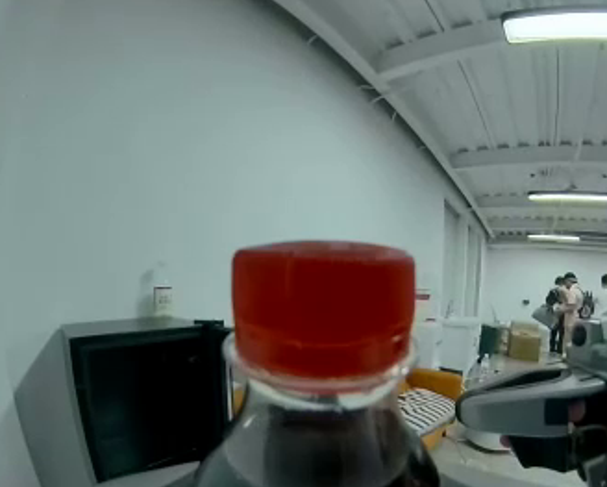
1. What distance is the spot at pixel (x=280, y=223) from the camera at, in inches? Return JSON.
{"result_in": 57.3}
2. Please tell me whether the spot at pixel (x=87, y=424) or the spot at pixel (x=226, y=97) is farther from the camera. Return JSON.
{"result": "spot at pixel (x=226, y=97)"}
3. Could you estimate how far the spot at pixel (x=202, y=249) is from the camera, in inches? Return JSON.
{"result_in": 44.2}
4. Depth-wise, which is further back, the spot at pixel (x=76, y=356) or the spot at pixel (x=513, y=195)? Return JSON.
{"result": "spot at pixel (x=513, y=195)"}
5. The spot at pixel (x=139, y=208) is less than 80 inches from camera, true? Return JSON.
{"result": true}
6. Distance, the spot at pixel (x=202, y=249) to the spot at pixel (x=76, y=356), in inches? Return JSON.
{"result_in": 26.9}
